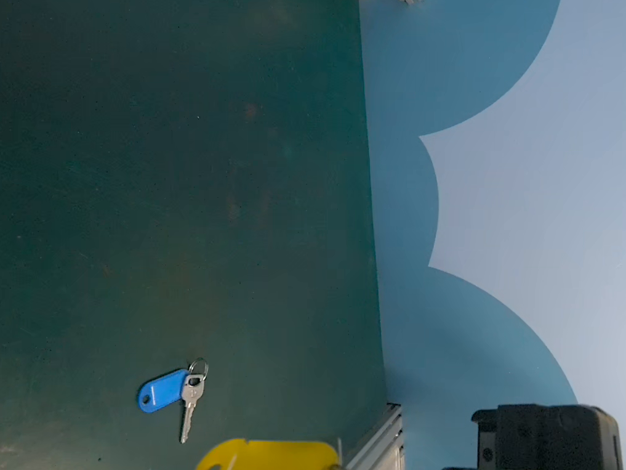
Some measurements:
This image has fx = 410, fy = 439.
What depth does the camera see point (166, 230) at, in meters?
0.361
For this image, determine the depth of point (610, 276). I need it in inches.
22.0
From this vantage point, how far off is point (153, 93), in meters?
0.363
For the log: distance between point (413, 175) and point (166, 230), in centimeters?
46.4
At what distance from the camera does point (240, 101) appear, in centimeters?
44.6
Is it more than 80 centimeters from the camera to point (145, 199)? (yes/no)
No.
